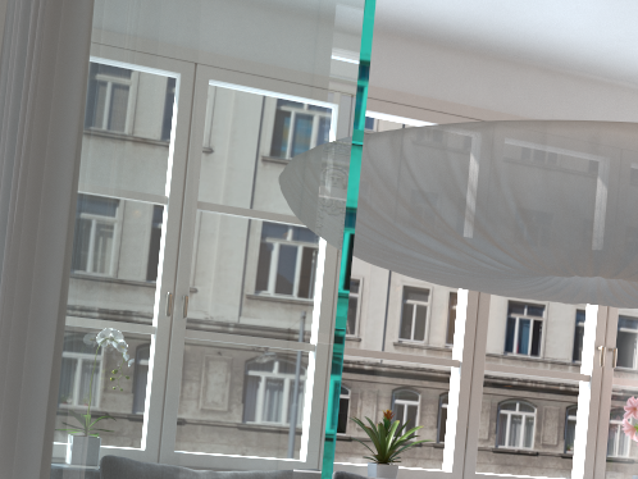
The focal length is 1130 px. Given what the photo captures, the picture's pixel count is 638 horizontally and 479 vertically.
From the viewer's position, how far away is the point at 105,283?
1.82 m

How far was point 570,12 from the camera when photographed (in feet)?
15.3

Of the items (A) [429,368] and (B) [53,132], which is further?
(A) [429,368]

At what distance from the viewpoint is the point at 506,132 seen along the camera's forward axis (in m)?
1.98

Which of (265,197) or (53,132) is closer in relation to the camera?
(265,197)

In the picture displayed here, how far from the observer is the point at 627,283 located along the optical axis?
2.67 metres

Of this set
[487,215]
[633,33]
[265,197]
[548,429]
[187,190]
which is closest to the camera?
[265,197]

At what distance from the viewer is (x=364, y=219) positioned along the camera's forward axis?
2.35m

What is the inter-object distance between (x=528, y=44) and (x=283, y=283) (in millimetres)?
4361

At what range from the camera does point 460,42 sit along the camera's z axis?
5.17 m

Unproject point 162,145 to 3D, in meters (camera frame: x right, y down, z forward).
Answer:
(-0.20, -0.12, 1.50)

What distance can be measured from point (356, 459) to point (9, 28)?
5204cm

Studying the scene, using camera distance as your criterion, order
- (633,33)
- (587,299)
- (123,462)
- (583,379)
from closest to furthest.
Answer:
(123,462) → (587,299) → (633,33) → (583,379)

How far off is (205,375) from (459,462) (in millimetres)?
4019

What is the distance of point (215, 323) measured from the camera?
1124mm

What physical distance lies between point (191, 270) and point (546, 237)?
106 centimetres

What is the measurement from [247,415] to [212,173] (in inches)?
13.1

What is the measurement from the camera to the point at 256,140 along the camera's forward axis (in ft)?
3.50

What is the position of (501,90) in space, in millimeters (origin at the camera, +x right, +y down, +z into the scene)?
(833, -673, 5263)

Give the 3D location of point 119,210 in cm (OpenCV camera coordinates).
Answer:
(-31, -4, 177)

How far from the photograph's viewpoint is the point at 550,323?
2103 inches

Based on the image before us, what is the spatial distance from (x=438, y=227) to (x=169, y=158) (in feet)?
2.94
